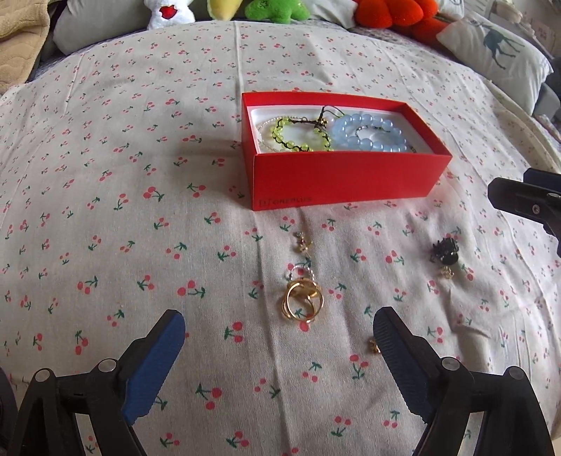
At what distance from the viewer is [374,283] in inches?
7.13

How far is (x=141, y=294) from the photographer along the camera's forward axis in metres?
0.154

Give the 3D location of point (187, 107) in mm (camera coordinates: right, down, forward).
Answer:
(-109, -150, 262)

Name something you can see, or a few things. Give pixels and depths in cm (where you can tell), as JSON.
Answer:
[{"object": "red box", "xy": [345, 181], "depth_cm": 19.6}, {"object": "black ornament", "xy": [445, 251], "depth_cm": 19.0}, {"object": "gold stud", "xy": [374, 346]}, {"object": "blue bead bracelet", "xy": [368, 135]}, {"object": "small earring", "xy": [302, 243], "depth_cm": 19.6}]

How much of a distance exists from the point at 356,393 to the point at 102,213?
22.9cm

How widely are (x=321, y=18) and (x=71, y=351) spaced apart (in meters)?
0.919

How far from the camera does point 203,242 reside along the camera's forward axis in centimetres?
17.8

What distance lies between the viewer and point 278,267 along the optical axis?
0.180m

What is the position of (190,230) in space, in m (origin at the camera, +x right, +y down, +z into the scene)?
(-0.066, -0.004, 0.180)

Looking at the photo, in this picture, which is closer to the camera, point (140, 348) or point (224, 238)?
point (140, 348)

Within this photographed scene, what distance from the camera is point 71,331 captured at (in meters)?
0.129

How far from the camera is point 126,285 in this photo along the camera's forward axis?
15.4 centimetres

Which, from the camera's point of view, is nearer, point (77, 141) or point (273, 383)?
point (273, 383)

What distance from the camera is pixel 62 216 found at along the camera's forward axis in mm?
172

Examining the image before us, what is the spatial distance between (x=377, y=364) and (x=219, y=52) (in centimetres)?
45.1

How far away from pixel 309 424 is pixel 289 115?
0.240m

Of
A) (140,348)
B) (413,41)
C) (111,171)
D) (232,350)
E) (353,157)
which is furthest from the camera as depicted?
(413,41)

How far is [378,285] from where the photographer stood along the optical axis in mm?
181
